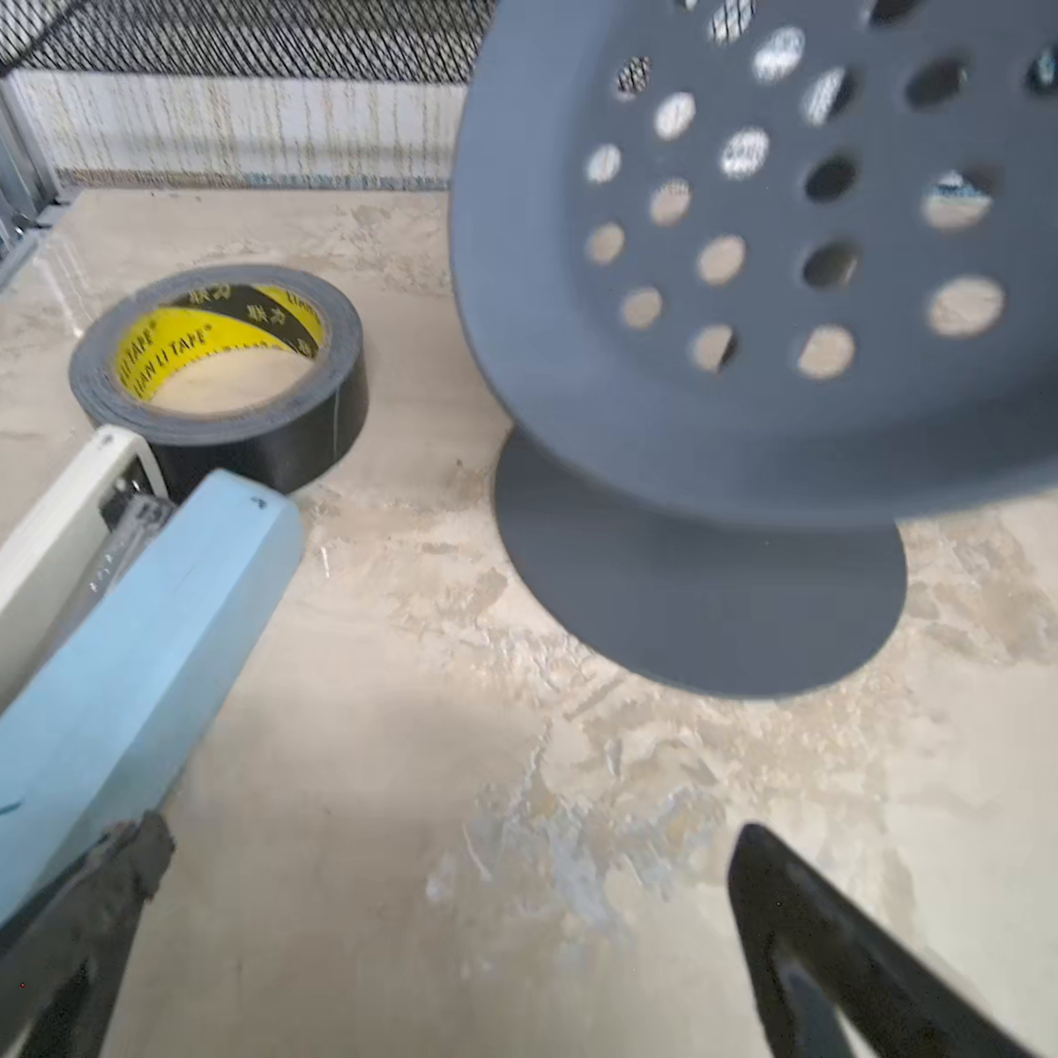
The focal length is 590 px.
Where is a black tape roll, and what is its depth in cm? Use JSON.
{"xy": [278, 443], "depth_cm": 20.1}
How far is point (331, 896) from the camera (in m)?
0.143
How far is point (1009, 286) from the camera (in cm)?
6.1
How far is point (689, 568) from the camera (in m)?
0.195
